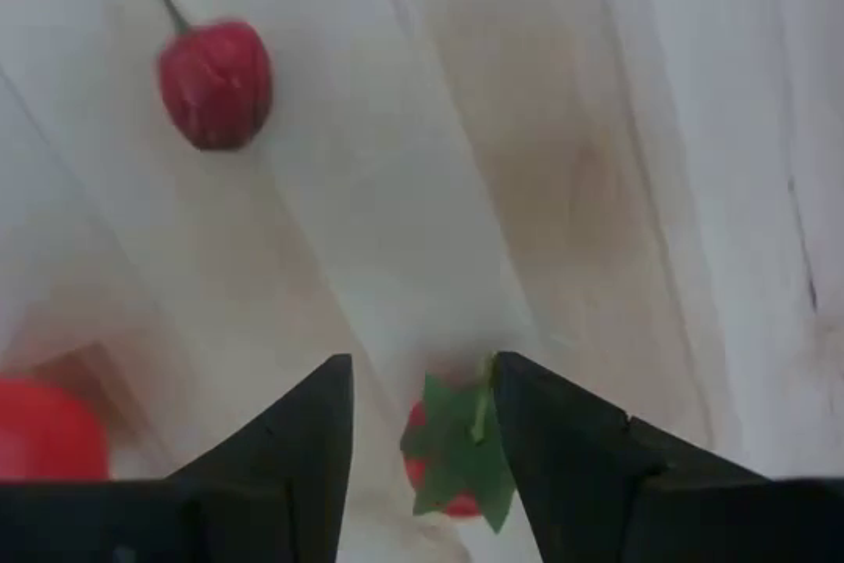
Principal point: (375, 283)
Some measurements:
Prompt: Taking the camera as the origin, where is the dark cherry? Express it as x, y, z in metres along x forward, y right, z down.
Response: 0.095, -0.031, -0.037

